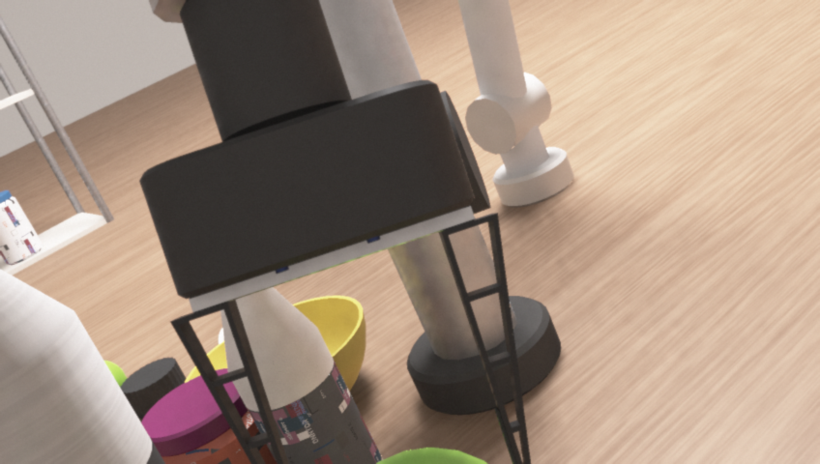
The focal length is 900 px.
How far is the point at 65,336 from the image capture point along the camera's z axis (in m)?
0.410

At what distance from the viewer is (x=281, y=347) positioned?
0.520m

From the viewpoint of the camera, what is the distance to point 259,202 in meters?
0.309

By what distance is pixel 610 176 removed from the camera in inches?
38.50

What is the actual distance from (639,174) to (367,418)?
41.9cm

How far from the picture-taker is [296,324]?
0.531 metres

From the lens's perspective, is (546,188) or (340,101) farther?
(546,188)

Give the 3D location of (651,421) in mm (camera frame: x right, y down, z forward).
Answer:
(152, 120, 567)

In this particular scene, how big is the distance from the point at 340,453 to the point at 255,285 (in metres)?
0.240

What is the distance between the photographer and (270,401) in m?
0.525

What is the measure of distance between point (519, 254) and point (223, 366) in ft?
0.994

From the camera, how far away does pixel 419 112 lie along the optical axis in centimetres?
31.3

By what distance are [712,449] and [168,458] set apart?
0.329 m

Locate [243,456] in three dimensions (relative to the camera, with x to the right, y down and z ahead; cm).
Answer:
(-10.5, 14.1, 56.2)

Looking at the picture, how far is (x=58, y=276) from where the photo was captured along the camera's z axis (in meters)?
1.613

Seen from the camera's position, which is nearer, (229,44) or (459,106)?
(229,44)

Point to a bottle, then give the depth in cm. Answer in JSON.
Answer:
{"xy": [299, 385], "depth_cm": 52.5}

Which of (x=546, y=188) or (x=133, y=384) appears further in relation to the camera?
(x=546, y=188)
